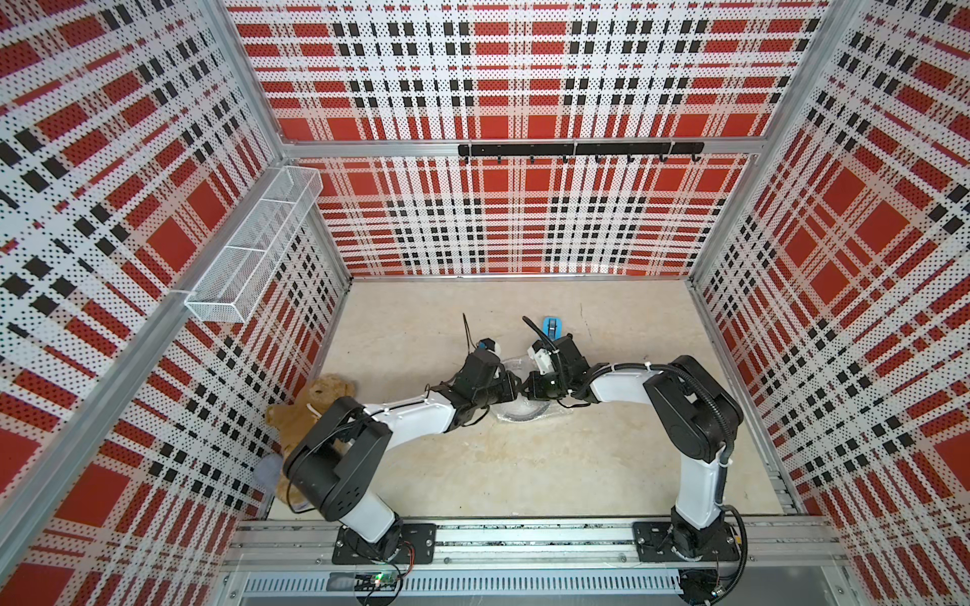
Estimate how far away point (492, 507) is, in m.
0.80
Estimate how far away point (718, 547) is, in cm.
74.0
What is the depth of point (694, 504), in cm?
61.7
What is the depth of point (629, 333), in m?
1.10
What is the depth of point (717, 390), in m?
0.54
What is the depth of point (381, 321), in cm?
113.6
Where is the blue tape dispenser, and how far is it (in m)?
(552, 327), 1.049 m
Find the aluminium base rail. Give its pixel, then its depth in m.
(473, 557), 0.740 m
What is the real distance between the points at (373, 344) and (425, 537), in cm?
53.4
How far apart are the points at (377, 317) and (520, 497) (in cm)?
66.7
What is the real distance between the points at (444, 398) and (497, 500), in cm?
30.7
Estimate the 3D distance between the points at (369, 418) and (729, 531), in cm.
75.7
